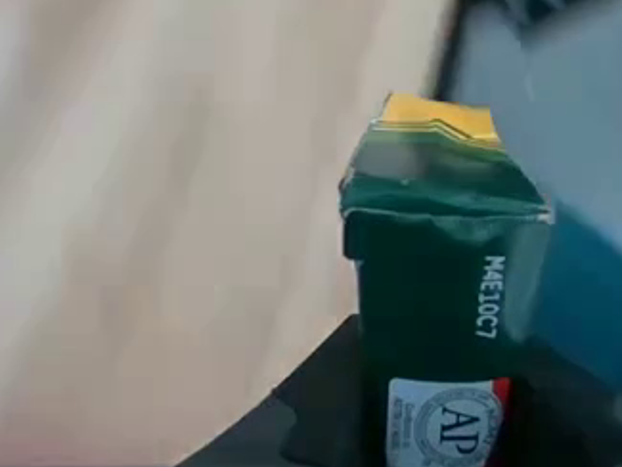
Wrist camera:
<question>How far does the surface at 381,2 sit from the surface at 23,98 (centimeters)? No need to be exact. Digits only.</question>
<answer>20</answer>
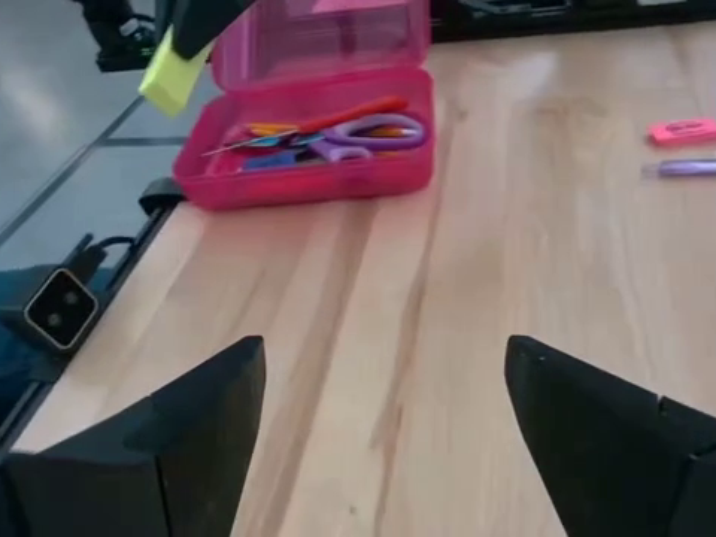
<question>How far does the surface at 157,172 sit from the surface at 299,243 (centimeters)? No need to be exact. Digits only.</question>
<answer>191</answer>
